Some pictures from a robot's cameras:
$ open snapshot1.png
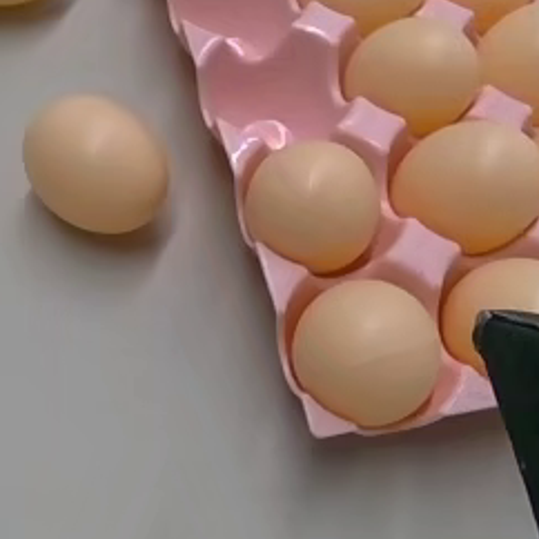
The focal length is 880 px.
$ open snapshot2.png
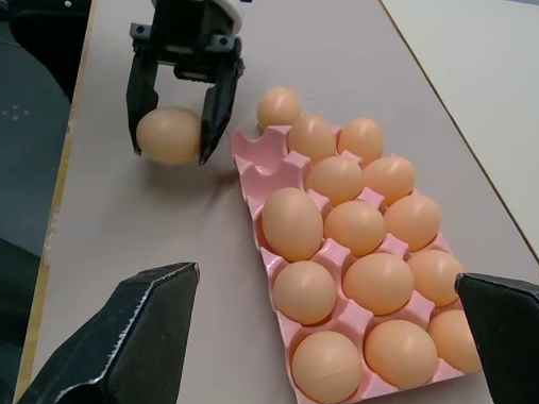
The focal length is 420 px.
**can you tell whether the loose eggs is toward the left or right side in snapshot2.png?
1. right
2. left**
1

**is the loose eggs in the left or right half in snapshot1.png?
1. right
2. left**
2

